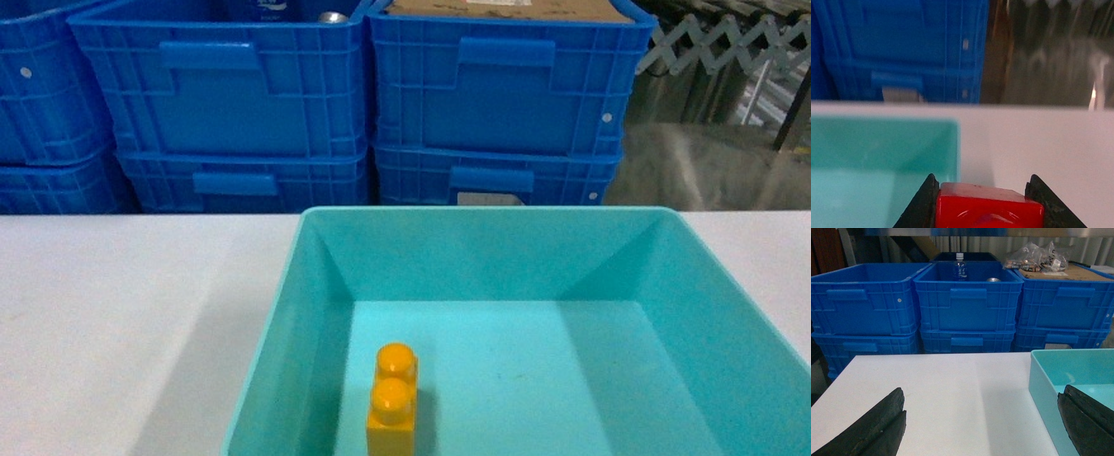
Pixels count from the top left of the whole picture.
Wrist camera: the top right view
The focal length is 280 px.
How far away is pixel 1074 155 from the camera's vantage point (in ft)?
1.506

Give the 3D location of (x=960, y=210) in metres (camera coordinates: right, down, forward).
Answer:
(-0.001, 0.026, 0.077)

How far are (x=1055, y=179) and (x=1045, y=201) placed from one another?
36.0 cm

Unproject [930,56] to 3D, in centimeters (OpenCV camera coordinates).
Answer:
(-6.2, -10.8, 54.0)

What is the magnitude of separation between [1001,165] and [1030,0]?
1154 millimetres

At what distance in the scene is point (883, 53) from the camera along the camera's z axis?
0.542 meters

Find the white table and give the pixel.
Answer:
[1092, 155]

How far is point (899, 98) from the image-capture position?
1.974 feet

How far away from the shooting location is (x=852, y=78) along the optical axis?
0.583 meters

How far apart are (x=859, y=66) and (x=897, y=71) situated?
77 mm

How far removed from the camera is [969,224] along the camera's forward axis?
0.076m

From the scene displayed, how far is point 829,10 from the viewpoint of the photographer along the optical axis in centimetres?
49.6

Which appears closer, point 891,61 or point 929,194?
point 929,194

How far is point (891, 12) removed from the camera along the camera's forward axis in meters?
0.489

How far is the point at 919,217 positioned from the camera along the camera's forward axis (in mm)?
74

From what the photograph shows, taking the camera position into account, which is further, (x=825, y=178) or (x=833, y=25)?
(x=833, y=25)

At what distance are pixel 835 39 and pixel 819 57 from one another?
60 millimetres

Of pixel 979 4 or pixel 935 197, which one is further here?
pixel 979 4
